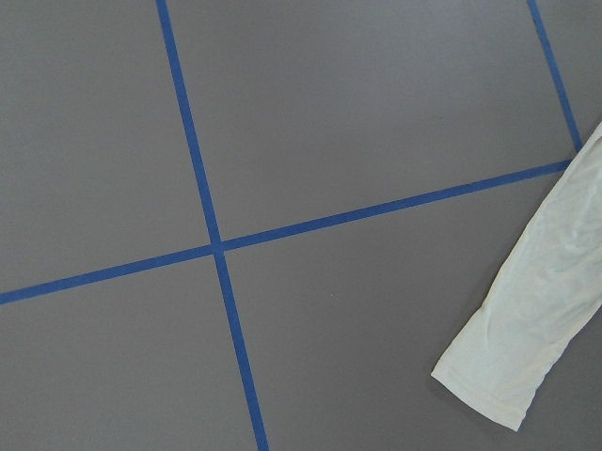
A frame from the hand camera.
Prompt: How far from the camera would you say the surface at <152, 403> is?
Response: approximately 398 millimetres

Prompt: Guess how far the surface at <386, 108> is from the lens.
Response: approximately 456 millimetres

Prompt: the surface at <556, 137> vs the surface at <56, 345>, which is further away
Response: the surface at <556, 137>

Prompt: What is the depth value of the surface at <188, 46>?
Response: approximately 445 millimetres

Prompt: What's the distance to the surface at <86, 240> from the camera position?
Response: approximately 411 millimetres

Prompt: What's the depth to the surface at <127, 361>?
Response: approximately 400 millimetres

